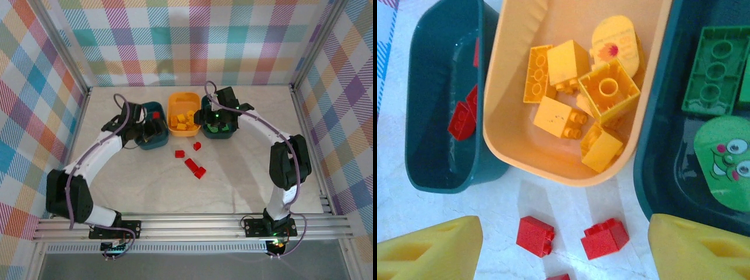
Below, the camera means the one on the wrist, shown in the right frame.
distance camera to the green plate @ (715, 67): 16.9 centimeters
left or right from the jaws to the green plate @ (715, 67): right
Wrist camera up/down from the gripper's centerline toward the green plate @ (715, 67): up
